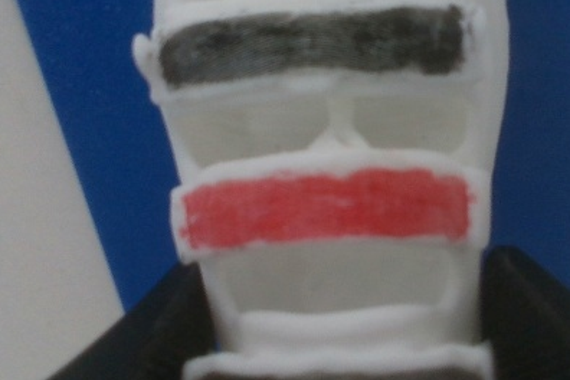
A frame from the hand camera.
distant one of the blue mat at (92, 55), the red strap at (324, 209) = blue mat
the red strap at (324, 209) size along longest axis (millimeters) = 36
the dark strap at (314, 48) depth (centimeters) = 7.6
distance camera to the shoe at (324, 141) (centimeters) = 7.9
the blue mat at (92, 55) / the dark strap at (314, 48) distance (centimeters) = 7.9
